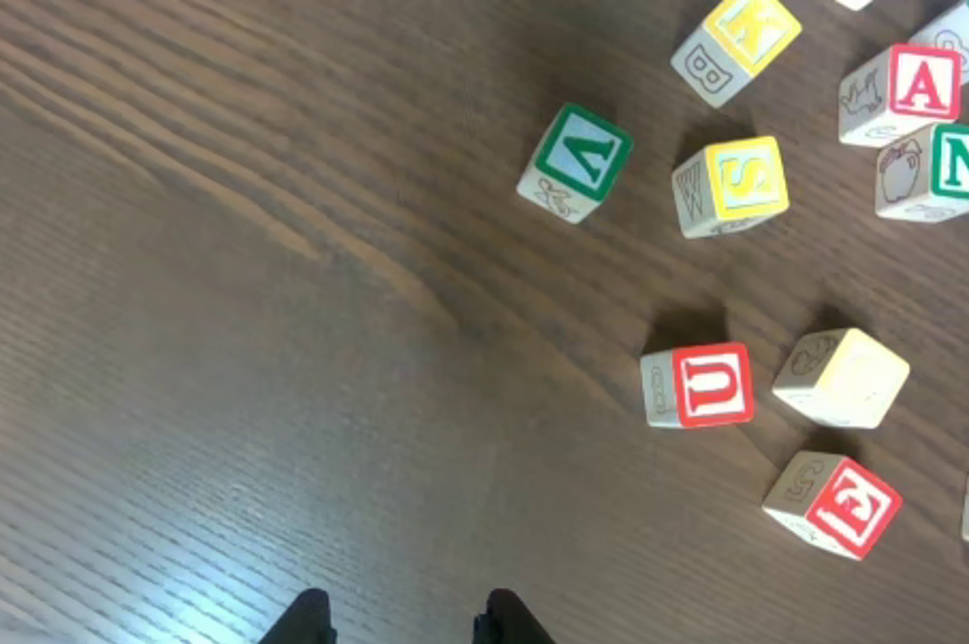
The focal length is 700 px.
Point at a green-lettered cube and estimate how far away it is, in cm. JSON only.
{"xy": [581, 152], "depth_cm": 26.3}
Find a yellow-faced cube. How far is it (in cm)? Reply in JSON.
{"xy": [844, 376], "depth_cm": 26.5}
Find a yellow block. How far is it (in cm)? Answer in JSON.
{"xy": [743, 163], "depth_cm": 26.6}
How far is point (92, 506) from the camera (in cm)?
27.8
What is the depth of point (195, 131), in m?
0.287
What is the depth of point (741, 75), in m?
0.273
